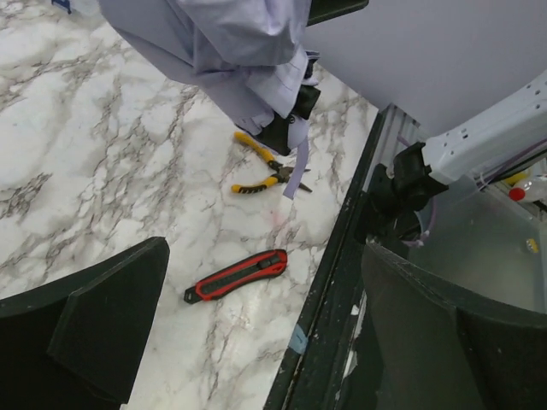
Euclidean the umbrella located at column 226, row 51–the utility knife located at column 237, row 275: 351 millimeters
farther target (the umbrella located at column 226, row 51, the utility knife located at column 237, row 275): The utility knife
pixel column 42, row 377 depth (from camera): 71 millimeters
pixel column 306, row 277 range from camera: 510 millimeters
distance from camera to pixel column 482, row 115: 453 millimeters
